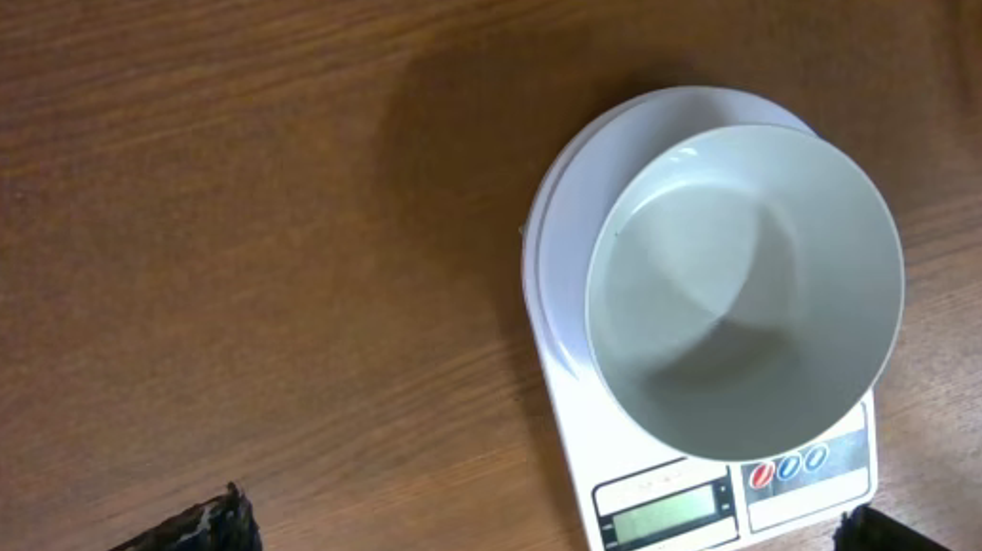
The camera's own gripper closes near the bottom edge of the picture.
In the gripper's forward direction, the gap from the tips to the display measures 0.16 meters.
The distance separating the bowl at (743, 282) from the fingertips is 0.19 meters.
For alignment with the display, the direction of travel is right.
